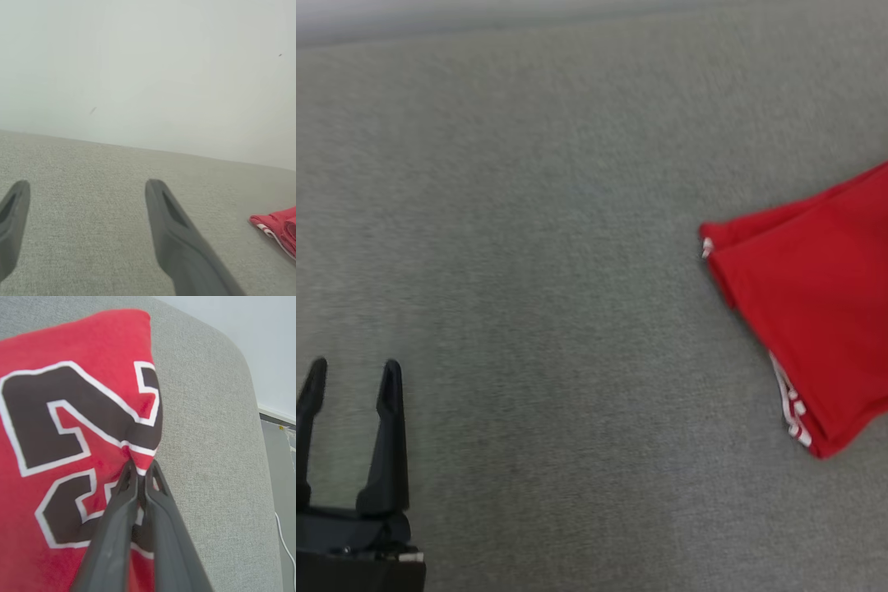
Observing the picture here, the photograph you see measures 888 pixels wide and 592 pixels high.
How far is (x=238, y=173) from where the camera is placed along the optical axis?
511 millimetres

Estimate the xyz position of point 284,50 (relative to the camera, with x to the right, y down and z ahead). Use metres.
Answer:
(0.280, -0.203, 0.688)

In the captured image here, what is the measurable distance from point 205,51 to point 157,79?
10.4cm

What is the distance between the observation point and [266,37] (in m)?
0.652

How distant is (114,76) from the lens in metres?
0.546

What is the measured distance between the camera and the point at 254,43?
645 mm

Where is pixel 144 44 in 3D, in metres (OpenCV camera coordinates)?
(-0.009, -0.186, 0.546)

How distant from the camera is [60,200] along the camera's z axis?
0.237 m

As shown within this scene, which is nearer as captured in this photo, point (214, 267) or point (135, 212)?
point (214, 267)

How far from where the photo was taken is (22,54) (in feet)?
1.496

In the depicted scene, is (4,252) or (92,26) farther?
(92,26)

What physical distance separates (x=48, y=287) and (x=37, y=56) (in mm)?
411

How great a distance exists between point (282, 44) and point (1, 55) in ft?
1.839

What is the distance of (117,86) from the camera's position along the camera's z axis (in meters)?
0.559

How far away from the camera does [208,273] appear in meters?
0.070

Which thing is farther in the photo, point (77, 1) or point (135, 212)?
point (77, 1)

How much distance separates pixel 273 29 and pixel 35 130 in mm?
511

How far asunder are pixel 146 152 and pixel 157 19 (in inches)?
9.72

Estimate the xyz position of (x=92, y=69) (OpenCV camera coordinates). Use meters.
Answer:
(-0.099, -0.141, 0.523)

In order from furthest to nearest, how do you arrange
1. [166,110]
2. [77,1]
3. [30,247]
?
[166,110]
[77,1]
[30,247]

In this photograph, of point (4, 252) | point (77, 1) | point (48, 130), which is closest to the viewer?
point (4, 252)

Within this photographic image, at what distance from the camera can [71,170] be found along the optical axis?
0.293 metres

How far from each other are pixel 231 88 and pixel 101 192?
490 mm
